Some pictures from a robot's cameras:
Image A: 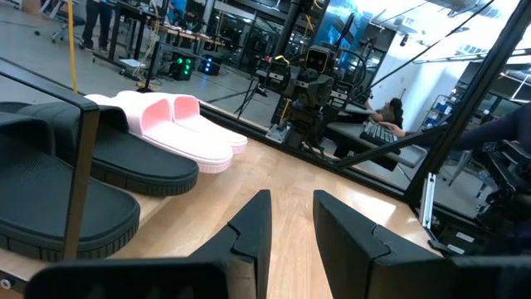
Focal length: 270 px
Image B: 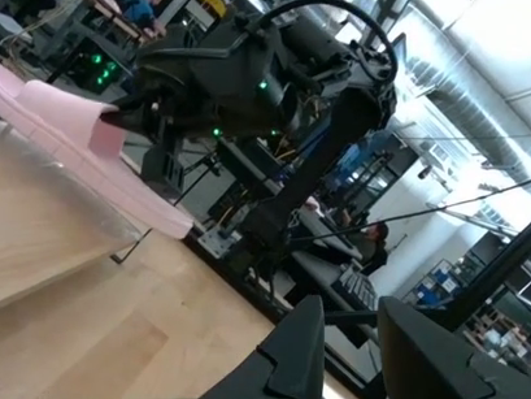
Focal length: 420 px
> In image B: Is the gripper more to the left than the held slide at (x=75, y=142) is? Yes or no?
No.
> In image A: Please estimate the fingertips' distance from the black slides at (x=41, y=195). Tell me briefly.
It's 21.9 centimetres.
